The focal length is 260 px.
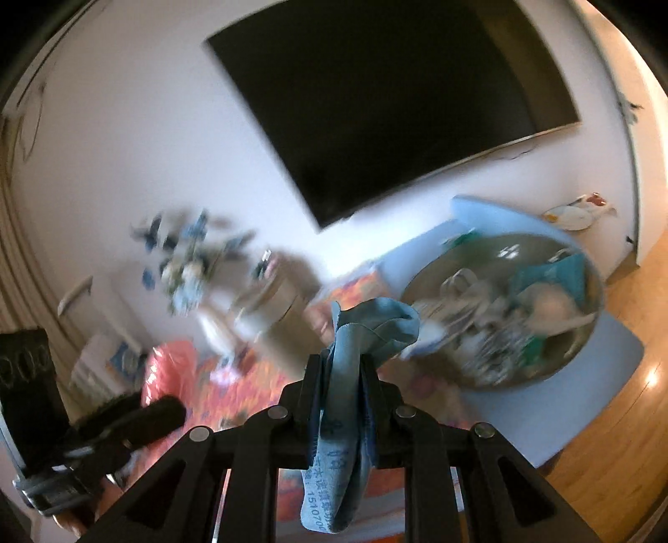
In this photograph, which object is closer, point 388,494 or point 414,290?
point 388,494

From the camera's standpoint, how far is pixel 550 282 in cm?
25.8

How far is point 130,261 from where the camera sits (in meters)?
0.581

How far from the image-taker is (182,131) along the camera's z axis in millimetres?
451

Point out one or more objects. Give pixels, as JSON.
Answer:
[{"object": "round dark bowl", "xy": [595, 293]}, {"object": "pink pouch", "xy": [167, 368]}, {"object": "folded blue cloth", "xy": [372, 330]}, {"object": "blue mat", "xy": [618, 355]}]

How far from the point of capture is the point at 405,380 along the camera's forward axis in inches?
12.33

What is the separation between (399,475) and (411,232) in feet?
1.878

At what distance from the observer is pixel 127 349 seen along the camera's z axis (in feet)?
2.155

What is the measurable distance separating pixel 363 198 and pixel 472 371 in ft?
1.331

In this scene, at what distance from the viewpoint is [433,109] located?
1.355ft

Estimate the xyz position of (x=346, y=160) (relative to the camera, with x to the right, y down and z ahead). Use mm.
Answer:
(19, -270, 460)

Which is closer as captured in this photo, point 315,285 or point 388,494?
point 388,494

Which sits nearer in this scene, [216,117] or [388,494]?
[388,494]

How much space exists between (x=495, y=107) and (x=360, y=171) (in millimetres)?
397

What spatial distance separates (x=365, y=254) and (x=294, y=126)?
1.192 feet

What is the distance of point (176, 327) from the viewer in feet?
2.289

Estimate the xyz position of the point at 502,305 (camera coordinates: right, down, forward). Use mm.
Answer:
(203, 11, 271)

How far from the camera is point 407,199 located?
601 mm
